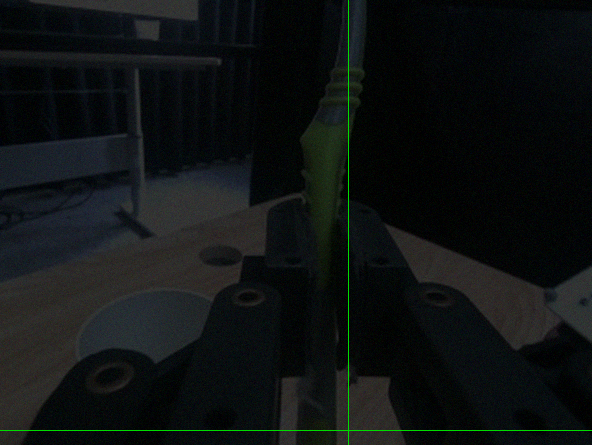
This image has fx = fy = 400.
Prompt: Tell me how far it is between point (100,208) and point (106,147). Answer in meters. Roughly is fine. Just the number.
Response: 0.4

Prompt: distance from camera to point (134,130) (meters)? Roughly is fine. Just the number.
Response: 1.6

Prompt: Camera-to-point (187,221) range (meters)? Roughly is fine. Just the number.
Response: 1.8

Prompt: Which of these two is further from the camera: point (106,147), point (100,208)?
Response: point (100,208)

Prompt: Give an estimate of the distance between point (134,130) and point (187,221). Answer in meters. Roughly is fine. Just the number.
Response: 0.4

